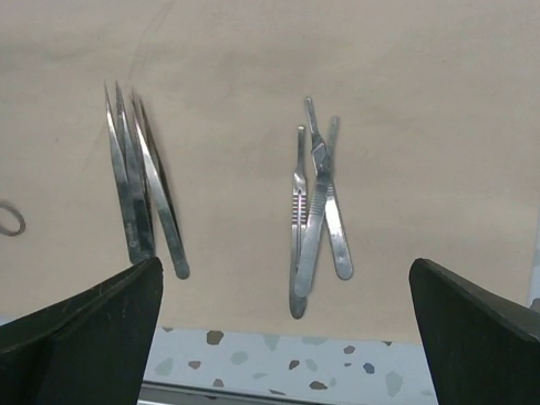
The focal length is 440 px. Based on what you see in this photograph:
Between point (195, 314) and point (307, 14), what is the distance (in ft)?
0.730

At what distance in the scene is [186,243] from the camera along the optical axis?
0.317m

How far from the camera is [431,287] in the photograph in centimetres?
12.6

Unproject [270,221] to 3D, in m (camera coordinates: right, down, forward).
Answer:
(0.001, 0.013, 0.301)

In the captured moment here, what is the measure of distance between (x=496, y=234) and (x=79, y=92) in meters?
0.295

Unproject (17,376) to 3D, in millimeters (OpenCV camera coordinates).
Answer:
(-41, 28, 71)

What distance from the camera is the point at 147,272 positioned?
0.135m

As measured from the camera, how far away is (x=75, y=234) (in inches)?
13.04

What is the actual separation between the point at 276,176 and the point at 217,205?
0.153 feet

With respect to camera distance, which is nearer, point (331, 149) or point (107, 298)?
point (107, 298)

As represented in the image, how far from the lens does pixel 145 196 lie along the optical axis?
1.023 ft

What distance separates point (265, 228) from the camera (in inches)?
11.92

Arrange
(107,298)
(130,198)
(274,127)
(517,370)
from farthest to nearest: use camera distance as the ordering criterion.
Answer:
(130,198) → (274,127) → (107,298) → (517,370)

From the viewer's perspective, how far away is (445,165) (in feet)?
0.890

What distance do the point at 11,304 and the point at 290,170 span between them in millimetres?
256

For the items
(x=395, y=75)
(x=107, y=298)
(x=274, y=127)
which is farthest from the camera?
(x=274, y=127)

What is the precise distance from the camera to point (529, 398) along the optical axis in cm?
7.3

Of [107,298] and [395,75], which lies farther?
[395,75]

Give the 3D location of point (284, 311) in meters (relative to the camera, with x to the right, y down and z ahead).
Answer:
(0.011, 0.079, 0.314)

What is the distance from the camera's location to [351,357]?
315 mm

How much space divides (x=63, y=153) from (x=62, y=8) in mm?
96

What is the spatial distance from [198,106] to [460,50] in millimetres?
167
